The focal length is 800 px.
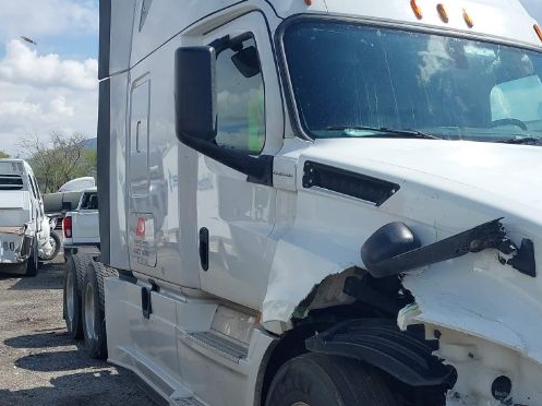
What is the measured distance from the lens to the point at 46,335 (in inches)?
414

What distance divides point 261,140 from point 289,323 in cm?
112

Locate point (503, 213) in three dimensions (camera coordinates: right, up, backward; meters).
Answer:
(0.87, -0.04, -2.95)

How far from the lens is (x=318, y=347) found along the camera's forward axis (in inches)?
136

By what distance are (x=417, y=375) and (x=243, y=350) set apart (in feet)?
6.01

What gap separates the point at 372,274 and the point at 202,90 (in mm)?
1408

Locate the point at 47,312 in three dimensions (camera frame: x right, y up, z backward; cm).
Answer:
(-344, -170, -1266)

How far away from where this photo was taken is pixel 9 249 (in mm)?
17225

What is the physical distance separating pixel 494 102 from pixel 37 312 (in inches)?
384

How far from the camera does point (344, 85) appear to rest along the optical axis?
4.22m

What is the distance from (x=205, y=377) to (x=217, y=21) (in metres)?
2.19

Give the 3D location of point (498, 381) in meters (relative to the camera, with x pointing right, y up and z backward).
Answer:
(0.83, -0.65, -2.83)

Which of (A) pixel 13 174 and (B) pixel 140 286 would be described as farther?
(A) pixel 13 174

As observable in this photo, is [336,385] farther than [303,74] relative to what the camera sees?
No

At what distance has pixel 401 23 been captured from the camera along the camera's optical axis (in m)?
4.48

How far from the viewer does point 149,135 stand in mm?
6177

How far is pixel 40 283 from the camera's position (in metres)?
17.0

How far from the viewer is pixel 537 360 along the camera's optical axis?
8.76ft

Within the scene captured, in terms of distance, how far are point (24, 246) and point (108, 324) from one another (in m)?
10.5

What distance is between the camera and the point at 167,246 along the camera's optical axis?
19.0ft

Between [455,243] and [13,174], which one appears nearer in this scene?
[455,243]

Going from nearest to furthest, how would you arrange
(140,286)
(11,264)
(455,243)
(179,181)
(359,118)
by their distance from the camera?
(455,243)
(359,118)
(179,181)
(140,286)
(11,264)

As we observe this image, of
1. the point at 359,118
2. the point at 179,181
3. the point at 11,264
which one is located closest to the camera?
the point at 359,118
